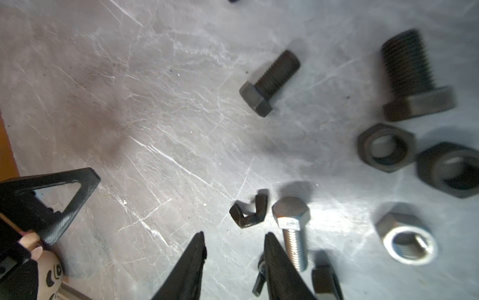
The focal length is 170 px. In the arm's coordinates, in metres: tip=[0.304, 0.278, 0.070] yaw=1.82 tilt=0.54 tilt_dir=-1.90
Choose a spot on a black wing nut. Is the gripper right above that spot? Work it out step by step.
Black wing nut: pixel (248, 221)
Going straight down, the gripper lands at: (259, 200)
Gap right in the picture ≈ -0.007 m
Gap up in the picture ≈ -0.016 m
Picture right, in the arm's axes = (cos(yaw), sin(yaw)) = (cos(1.82), sin(1.82)) = (-0.247, 0.969)
Picture up, in the arm's axes = (-sin(yaw), cos(yaw)) = (-0.969, -0.247)
Move = gap right · picture right + gap up · picture up = -0.007 · (-0.247, 0.969) + (-0.016) · (-0.969, -0.247) = (0.017, -0.003) m
Target = tip + move = (0.304, 0.278) + (0.017, -0.003) = (0.321, 0.275) m
Length of the move = √(0.017² + (-0.003)²) = 0.017 m
Lined up (within 0.02 m)? 0.017 < 0.02, so yes
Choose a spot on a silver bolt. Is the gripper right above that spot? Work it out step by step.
Silver bolt: pixel (291, 228)
Going straight down, the gripper lands at: (259, 200)
Gap right in the picture ≈ 0.027 m
Gap up in the picture ≈ -0.006 m
Picture right, in the arm's axes = (cos(yaw), sin(yaw)) = (cos(1.82), sin(1.82)) = (-0.247, 0.969)
Picture up, in the arm's axes = (-sin(yaw), cos(yaw)) = (-0.969, -0.247)
Move = gap right · picture right + gap up · picture up = 0.027 · (-0.247, 0.969) + (-0.006) · (-0.969, -0.247) = (-0.001, 0.028) m
Target = tip + move = (0.304, 0.278) + (-0.001, 0.028) = (0.303, 0.306) m
Length of the move = √((-0.001)² + 0.028²) = 0.028 m
Lined up (within 0.02 m)? 0.028 ≥ 0.02, so no
